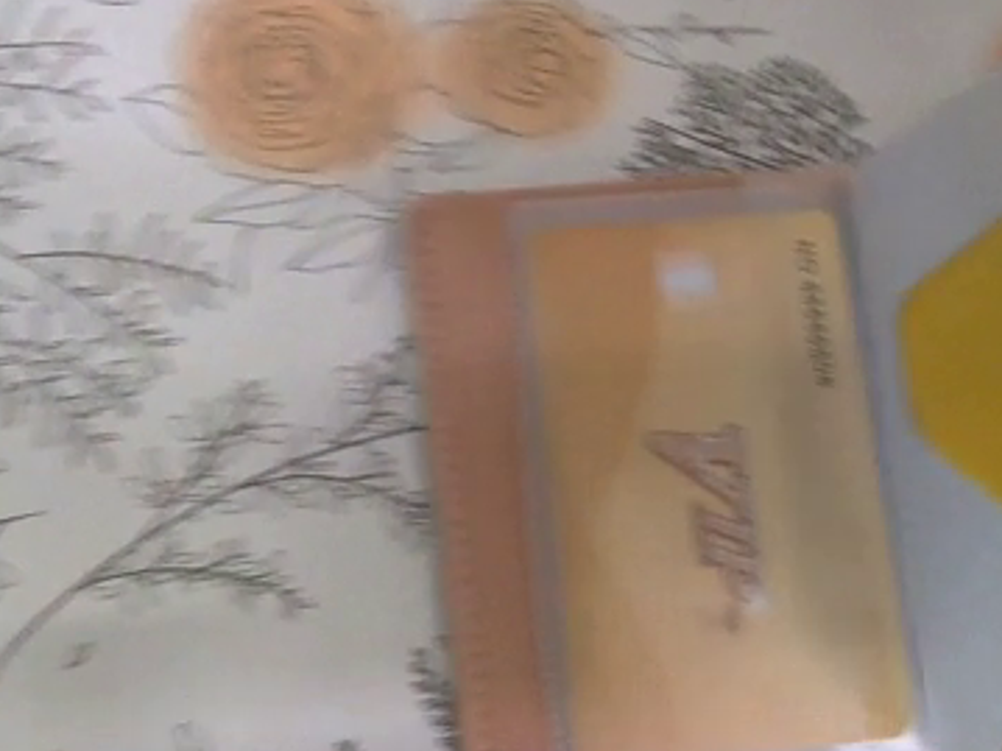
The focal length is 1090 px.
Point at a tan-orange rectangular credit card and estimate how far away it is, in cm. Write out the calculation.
Location: (721, 612)
Edge pixels: (534, 513), (879, 483)
Span in the image = √((879 − 534)² + (513 − 483)²) = 346 px
Actual span ≈ 5.6 cm
Distance from the camera = focal length × actual span / span in the image = 1090 × 5.6 / 346 = 17.6 cm
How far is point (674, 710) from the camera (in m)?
0.168
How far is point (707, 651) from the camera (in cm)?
16.9
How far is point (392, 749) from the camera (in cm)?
17.0
